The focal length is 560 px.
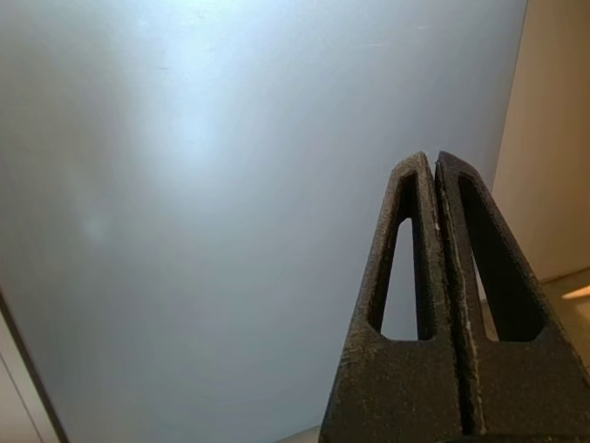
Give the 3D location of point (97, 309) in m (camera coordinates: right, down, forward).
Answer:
(-0.220, 0.098, 0.687)

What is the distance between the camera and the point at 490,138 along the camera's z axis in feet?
2.43

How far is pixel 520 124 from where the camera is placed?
0.84m

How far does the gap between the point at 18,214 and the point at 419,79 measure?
447 millimetres

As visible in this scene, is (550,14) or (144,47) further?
(550,14)

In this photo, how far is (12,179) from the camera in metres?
0.57

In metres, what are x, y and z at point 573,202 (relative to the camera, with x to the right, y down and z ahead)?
(0.543, -0.035, 1.024)

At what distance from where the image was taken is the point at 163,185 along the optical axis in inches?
24.59

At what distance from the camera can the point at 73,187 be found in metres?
0.60

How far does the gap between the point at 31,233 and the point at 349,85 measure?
36.1 cm

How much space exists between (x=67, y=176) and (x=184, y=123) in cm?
12.2

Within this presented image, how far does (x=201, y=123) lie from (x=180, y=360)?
33.7 cm

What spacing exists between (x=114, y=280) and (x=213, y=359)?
0.635 feet

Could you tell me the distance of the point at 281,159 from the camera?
2.137 ft

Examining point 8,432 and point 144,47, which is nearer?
point 144,47

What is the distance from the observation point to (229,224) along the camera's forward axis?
0.68m

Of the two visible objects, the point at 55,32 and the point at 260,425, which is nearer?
the point at 55,32

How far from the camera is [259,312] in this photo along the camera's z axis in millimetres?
774

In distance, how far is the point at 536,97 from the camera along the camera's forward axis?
82.4cm

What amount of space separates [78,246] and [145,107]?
0.17m

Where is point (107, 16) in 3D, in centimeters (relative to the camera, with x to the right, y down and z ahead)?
(-16.2, -18.1, 51.3)
